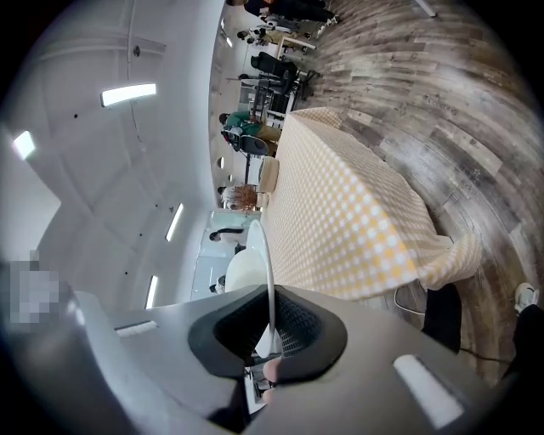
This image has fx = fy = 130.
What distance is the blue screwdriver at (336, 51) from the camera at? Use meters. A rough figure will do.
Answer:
no blue screwdriver visible
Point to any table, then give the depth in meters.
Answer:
(339, 228), 0.2m
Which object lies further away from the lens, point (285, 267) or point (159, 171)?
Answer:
point (159, 171)
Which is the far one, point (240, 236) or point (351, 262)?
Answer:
point (240, 236)
